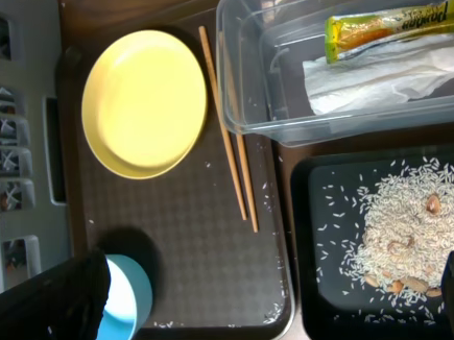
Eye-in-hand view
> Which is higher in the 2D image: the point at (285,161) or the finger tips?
The point at (285,161) is higher in the 2D image.
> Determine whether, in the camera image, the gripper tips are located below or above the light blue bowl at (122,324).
The gripper tips appear above the light blue bowl at (122,324) in the camera image.
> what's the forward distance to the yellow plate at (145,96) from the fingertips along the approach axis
Still 35.9 centimetres.
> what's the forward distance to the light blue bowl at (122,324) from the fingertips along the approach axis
Still 22.9 centimetres.
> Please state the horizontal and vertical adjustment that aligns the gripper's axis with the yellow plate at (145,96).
The gripper should go 16.6 centimetres left and 4.1 centimetres down.
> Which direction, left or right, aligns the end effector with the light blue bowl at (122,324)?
Left, I think.
